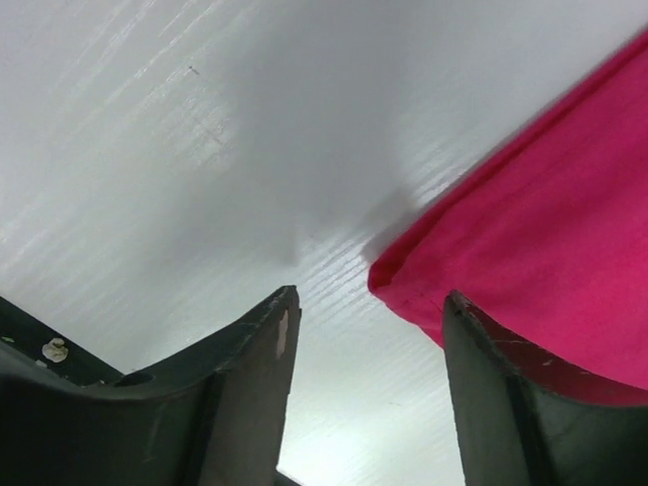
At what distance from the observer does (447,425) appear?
8.02 inches

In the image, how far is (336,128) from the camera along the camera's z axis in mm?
140

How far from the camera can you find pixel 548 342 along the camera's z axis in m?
0.179

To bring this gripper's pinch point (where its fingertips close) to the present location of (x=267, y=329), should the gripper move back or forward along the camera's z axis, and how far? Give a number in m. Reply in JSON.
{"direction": "back", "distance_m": 0.040}

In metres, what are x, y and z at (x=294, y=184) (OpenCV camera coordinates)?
(-0.010, -0.020, 0.148)

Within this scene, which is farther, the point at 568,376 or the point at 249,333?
the point at 249,333

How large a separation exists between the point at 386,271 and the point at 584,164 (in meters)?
0.080

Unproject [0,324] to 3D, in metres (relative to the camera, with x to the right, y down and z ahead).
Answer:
(-0.119, 0.030, 0.173)

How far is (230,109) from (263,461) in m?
0.099

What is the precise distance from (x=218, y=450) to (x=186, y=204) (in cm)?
9.5

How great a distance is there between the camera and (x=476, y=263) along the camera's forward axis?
6.34 inches

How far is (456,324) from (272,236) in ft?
0.233

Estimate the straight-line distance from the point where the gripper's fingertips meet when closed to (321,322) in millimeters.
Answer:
33

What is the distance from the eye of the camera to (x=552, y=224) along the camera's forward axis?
15.4 cm

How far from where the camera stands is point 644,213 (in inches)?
5.96

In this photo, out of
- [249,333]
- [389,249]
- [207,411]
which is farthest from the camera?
[389,249]

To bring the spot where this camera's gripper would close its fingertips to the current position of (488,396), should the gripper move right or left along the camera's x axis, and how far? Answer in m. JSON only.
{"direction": "right", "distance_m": 0.019}

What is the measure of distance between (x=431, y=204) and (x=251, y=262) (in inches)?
2.68

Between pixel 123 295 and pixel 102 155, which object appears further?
pixel 123 295

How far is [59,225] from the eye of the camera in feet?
0.508

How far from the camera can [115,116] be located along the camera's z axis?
0.138m

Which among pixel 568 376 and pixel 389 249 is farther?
pixel 389 249

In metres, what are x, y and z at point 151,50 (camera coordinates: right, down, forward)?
(-0.049, -0.055, 0.130)

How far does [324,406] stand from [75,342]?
0.343ft

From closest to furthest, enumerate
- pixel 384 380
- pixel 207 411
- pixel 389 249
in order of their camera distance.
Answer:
pixel 207 411, pixel 389 249, pixel 384 380

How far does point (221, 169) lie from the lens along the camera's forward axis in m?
0.146

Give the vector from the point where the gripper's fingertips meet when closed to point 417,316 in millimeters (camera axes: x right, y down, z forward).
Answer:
(23, 10, 23)
